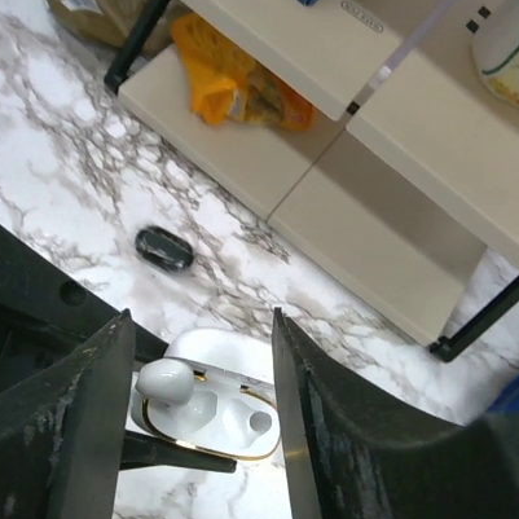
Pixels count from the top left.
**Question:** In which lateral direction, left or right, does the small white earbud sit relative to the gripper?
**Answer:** It's left for the small white earbud.

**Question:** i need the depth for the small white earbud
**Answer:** 15.6 cm.

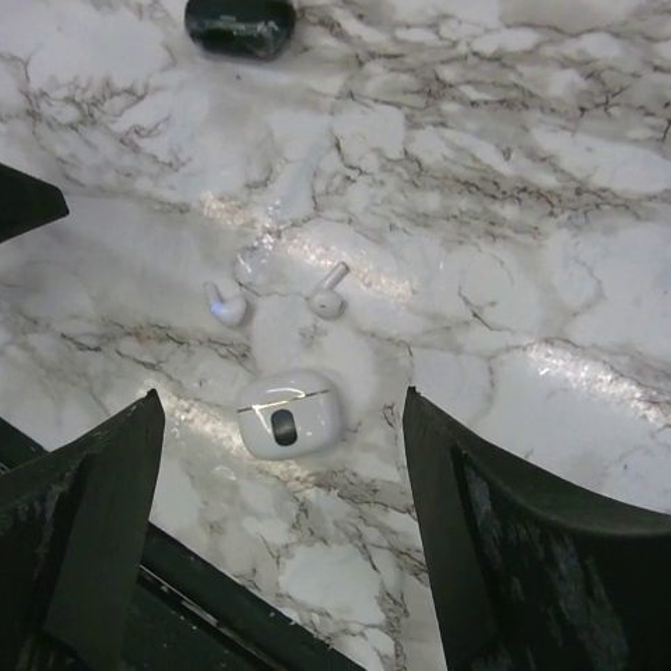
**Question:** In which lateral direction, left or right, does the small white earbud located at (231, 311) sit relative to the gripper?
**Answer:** It's left for the small white earbud located at (231, 311).

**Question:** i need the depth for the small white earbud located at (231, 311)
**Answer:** 30.7 cm.

